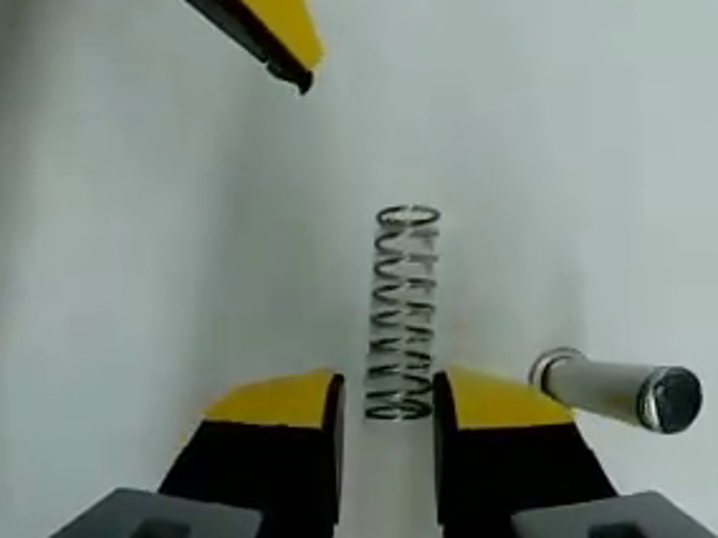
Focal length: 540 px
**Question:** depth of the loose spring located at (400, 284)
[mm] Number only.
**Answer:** 136

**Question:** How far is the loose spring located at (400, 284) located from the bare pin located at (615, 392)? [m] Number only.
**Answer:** 0.064

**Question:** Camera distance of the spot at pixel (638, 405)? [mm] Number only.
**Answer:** 76

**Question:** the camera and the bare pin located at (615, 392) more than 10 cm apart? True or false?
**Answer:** false

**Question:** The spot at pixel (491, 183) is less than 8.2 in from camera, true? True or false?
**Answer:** true

